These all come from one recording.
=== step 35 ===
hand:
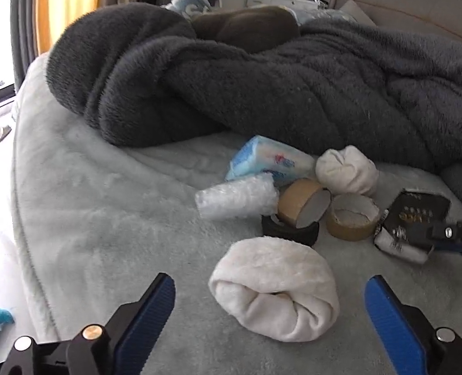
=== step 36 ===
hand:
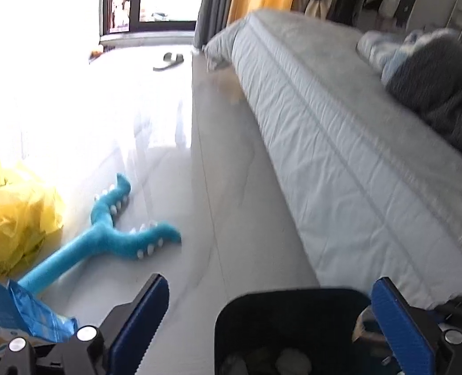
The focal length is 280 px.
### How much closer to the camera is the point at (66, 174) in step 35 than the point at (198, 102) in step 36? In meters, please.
0.920 meters.

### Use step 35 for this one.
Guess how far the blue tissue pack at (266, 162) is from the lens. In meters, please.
0.211 meters.

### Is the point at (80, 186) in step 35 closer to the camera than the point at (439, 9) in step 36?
Yep.

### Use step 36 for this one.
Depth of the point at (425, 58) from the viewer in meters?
0.316 meters.

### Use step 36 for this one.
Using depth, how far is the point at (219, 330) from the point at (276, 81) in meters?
0.554 meters.

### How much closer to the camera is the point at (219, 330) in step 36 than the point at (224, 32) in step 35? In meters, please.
0.125 meters.

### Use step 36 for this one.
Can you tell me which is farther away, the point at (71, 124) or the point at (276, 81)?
The point at (71, 124).

